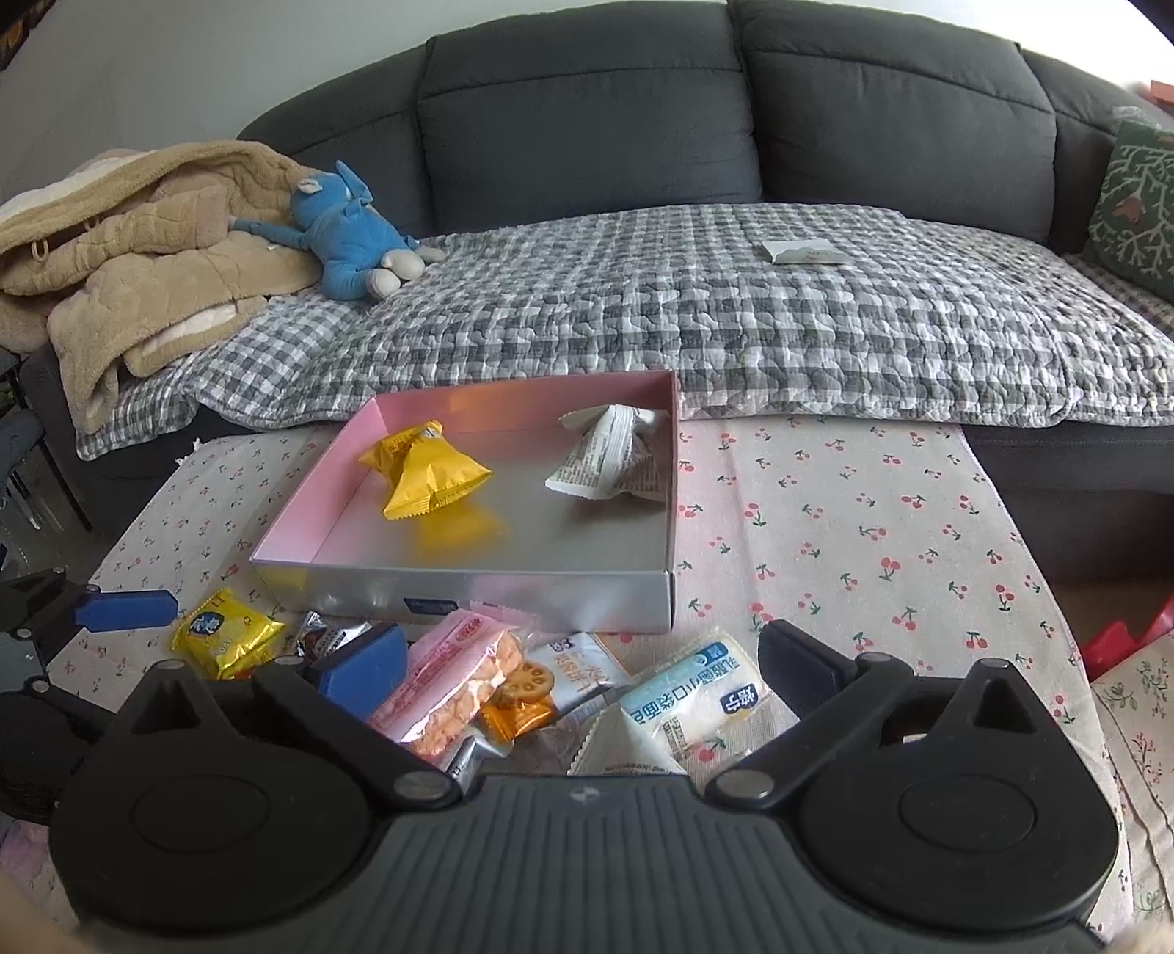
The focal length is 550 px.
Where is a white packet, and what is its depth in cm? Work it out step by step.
Position in the image: (609, 461)
Edge pixels: (605, 498), (608, 405)
Size in pixels = √((608 − 605)² + (498 − 405)²) = 93 px
Actual size ≈ 5.6 cm
Distance from the camera = focal length × actual size ÷ size in pixels = 550 × 5.6 ÷ 93 = 33.1 cm
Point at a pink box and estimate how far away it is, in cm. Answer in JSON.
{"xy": [593, 577], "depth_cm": 24.3}
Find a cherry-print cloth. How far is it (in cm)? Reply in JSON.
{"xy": [870, 534], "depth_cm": 29.1}
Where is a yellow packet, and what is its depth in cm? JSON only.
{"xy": [226, 634], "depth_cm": 27.6}
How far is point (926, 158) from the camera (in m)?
0.601
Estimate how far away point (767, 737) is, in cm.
21.3
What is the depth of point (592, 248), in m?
0.630
